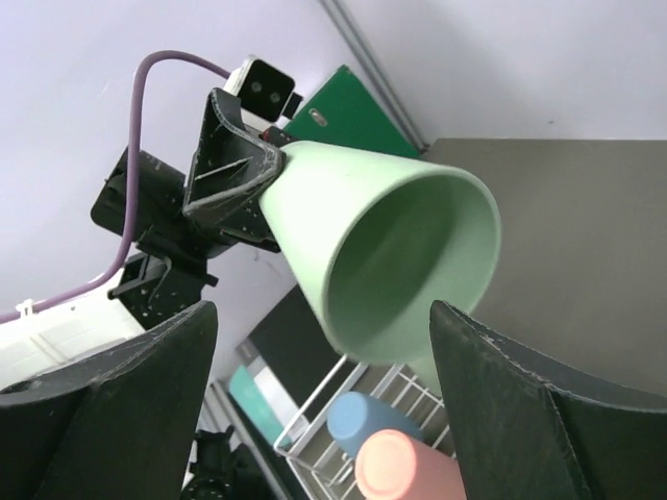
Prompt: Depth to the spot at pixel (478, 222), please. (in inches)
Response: 7.0

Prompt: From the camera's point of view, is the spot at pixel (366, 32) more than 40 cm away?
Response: Yes

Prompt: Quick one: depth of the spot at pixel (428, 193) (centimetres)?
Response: 19.1

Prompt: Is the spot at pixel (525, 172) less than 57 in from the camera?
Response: Yes

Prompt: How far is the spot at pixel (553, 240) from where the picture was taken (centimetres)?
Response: 59.2

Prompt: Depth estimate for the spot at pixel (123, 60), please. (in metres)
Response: 0.680

